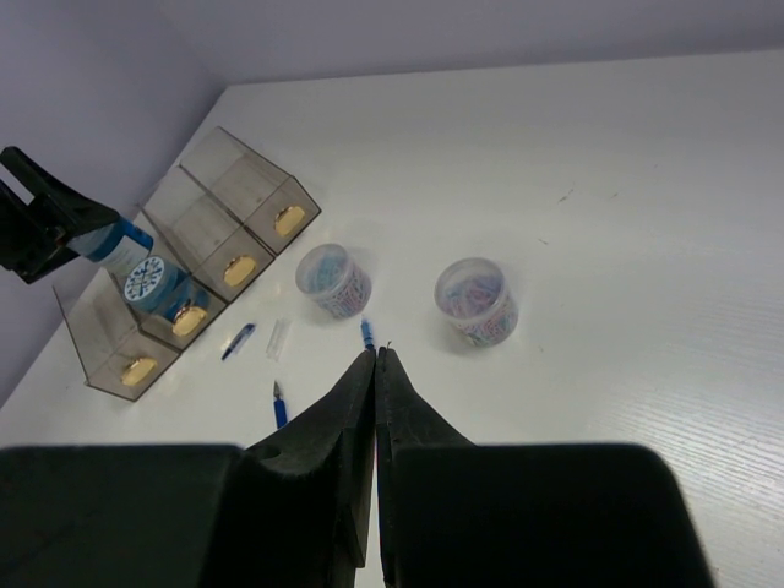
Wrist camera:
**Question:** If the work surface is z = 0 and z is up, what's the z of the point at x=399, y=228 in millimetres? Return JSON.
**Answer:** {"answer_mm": 0}

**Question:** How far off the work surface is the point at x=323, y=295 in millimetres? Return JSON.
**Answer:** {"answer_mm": 45}

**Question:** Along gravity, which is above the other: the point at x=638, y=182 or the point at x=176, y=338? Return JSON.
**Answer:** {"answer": "point at x=176, y=338"}

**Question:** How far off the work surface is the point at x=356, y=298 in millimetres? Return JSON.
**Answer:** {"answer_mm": 15}

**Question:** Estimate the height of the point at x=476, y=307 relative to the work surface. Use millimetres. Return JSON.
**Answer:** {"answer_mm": 44}

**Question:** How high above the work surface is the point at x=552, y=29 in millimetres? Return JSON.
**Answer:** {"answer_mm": 34}

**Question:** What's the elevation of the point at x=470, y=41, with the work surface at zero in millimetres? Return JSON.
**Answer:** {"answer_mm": 30}

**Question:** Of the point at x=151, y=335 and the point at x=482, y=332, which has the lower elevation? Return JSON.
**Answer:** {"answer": "point at x=482, y=332"}

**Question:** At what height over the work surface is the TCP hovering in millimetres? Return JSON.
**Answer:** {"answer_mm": 253}

